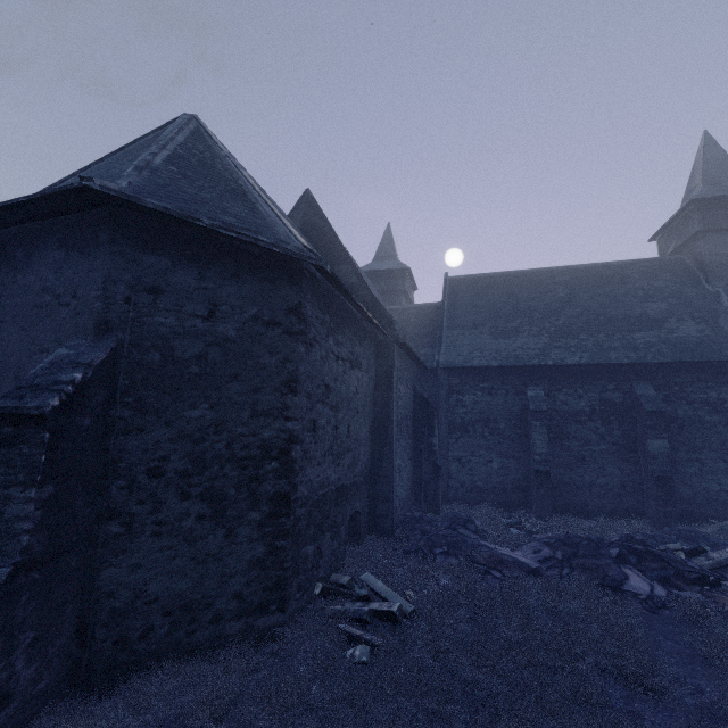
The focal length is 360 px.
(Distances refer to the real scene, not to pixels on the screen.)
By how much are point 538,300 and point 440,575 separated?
16.1 m

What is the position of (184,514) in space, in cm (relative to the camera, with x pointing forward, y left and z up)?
(584, 287, -242)

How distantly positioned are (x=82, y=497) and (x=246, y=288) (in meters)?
4.10

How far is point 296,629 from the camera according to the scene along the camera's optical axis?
646cm

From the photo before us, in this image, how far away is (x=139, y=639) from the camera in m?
5.32

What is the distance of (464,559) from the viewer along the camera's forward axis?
9.95 m

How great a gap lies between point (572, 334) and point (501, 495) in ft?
28.0

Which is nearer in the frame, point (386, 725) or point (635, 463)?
point (386, 725)

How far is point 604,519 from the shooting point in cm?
1530

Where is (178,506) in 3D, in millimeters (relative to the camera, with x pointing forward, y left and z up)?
(5805, 2966, -2277)

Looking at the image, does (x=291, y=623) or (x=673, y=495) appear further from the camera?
(x=673, y=495)

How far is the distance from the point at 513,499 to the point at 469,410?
447 cm

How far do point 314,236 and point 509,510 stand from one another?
48.6 ft

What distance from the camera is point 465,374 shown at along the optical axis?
18203 millimetres

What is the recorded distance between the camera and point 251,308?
6.87 meters

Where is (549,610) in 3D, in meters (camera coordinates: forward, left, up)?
(7.97, -4.07, -5.39)

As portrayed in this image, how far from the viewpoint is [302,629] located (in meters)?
6.31

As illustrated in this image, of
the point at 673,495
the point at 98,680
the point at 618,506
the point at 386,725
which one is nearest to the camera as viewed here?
the point at 386,725

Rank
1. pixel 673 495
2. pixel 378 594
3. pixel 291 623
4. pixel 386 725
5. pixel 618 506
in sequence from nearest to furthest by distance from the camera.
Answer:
pixel 386 725
pixel 291 623
pixel 378 594
pixel 673 495
pixel 618 506

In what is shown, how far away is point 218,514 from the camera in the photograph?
20.0 ft

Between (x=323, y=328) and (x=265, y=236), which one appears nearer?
(x=265, y=236)

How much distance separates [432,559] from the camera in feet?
31.7

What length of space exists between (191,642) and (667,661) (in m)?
7.74
